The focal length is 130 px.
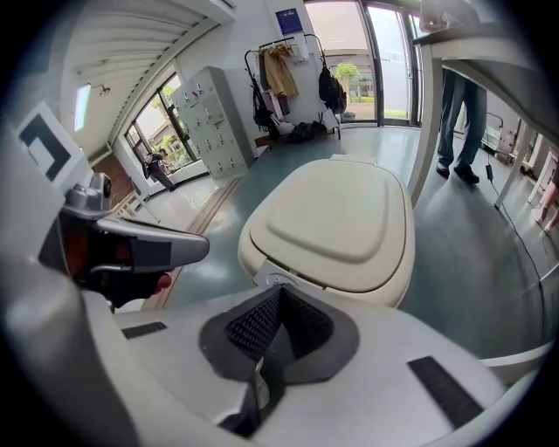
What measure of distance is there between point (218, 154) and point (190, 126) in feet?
2.44

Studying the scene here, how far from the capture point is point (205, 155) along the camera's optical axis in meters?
2.19

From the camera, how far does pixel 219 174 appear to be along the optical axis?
247.3 cm

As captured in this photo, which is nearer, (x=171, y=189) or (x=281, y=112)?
(x=281, y=112)

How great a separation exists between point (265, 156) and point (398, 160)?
158.4 cm

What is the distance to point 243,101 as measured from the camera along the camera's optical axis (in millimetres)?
1789

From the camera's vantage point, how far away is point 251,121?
6.706 feet

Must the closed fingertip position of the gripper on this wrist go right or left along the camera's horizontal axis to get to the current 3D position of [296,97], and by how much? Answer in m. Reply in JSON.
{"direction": "right", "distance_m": 0.236}

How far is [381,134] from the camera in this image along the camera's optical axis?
1540mm

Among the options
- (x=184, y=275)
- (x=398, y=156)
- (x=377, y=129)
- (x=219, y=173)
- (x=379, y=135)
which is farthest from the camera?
(x=219, y=173)

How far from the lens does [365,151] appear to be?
3.989 feet

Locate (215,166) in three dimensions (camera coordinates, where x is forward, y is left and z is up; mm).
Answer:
(2349, 1309, 1039)

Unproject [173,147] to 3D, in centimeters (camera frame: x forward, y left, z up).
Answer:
(288.2, 309.4, 203.0)

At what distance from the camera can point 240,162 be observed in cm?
223.7

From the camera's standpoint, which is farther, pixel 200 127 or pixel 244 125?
pixel 244 125

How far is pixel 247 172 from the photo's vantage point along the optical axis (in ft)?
4.88

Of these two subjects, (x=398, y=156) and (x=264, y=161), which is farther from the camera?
(x=264, y=161)

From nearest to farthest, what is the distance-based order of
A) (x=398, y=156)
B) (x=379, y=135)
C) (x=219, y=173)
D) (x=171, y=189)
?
(x=398, y=156) < (x=379, y=135) < (x=219, y=173) < (x=171, y=189)

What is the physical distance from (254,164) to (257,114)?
90.5 centimetres

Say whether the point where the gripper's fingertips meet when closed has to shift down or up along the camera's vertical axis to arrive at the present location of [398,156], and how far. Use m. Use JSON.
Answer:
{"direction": "up", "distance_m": 0.693}

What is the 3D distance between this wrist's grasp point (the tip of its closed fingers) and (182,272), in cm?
91.4

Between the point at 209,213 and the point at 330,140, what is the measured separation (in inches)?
71.00

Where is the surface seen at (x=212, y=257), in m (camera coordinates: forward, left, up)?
(0.732, 0.418, -0.231)

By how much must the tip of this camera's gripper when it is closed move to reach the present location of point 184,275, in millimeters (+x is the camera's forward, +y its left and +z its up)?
(576, 599, -301)

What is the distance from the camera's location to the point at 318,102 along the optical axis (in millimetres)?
1622

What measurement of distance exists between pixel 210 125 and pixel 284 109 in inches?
47.63

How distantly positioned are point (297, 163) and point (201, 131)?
1.89 m
